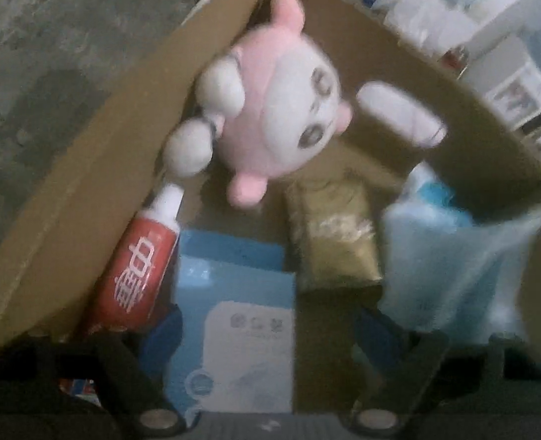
<question>The surface at (265, 61) is how far from the surface at (152, 119)? Use centimetres. Digits only.</question>
<answer>8.7</answer>
<question>The surface at (220, 3) is how far from the surface at (16, 172)? Use centimetres. Digits only.</question>
<answer>59.6</answer>
<question>The surface at (521, 162) is how far from the surface at (308, 312)? Use centimetres. Digits only.</question>
<answer>21.6</answer>
<question>How far does the camera sit from the surface at (265, 61)? Use centimetres. Digits only.</question>
<answer>20.0</answer>
<question>Figure out whether the surface at (220, 3) or the surface at (108, 187) is nearer the camera.</question>
<answer>surface at (108, 187)</answer>
